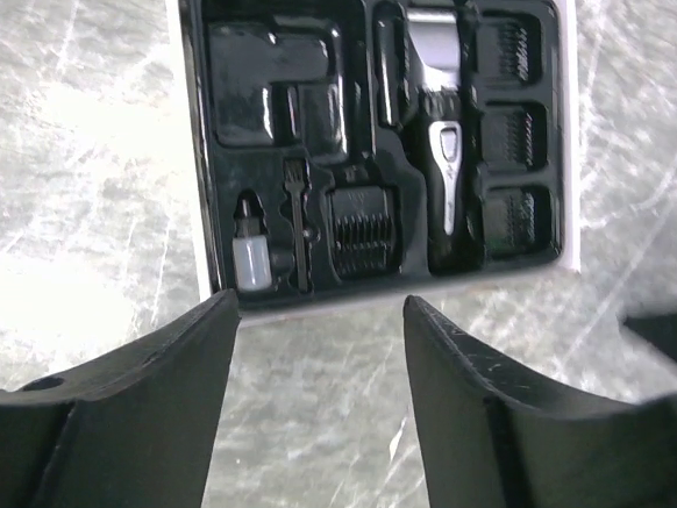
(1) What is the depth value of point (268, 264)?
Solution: 10.9in
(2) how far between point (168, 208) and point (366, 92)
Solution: 6.0in
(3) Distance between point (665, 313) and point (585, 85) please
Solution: 8.4in
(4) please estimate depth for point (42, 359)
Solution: 11.5in
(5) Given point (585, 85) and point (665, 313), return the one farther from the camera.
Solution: Point (585, 85)
